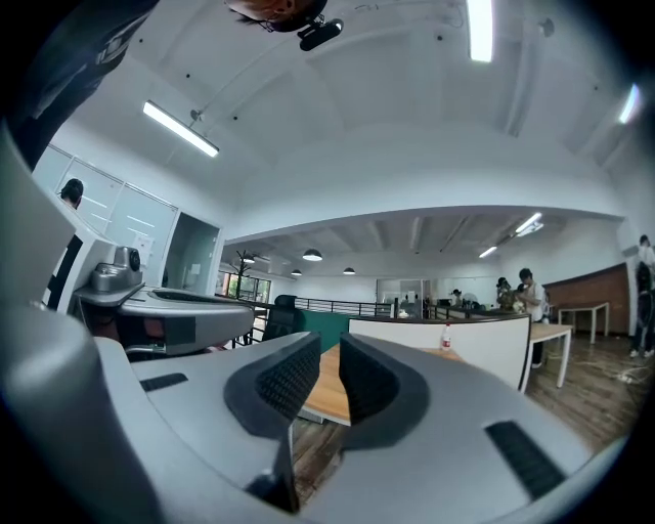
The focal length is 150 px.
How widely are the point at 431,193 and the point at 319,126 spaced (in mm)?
1952

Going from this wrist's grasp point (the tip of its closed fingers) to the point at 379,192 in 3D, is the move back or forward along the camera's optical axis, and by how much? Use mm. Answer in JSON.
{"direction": "forward", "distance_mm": 1614}

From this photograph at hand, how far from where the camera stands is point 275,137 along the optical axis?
2.15 metres

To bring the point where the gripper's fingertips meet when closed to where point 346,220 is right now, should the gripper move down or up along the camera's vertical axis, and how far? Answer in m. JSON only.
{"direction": "up", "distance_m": 0.537}

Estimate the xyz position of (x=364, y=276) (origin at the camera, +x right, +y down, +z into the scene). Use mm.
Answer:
(1364, 713, 6026)

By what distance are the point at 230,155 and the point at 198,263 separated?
2.31m

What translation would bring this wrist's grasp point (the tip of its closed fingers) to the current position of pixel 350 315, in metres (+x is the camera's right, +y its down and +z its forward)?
(0.209, 0.522, 1.392)

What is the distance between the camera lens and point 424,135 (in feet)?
5.32

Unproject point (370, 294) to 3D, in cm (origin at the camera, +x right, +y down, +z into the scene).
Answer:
(157.7, 137.9, 582.7)

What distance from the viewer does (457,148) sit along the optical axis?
1.40 metres

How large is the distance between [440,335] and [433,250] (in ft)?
17.02

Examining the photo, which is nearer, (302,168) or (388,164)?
(388,164)

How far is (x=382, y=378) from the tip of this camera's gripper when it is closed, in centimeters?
5.5

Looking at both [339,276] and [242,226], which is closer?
[242,226]

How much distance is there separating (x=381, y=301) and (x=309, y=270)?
3.21 metres

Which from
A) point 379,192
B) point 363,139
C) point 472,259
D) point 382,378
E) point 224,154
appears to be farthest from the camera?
point 472,259

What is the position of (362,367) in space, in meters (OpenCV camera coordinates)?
(0.019, 0.064, 0.078)

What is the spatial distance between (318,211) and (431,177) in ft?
4.83

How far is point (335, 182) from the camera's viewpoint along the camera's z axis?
2051 mm

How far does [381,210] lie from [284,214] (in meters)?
1.48

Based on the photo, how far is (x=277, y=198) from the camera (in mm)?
2517

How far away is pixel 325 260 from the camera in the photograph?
6.56 meters

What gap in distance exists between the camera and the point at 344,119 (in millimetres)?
1859

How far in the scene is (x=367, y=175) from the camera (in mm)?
1855

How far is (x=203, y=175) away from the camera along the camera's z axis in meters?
2.24

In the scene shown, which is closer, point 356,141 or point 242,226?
point 356,141

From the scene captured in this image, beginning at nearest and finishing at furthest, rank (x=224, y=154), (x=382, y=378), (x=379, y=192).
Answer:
(x=382, y=378), (x=379, y=192), (x=224, y=154)
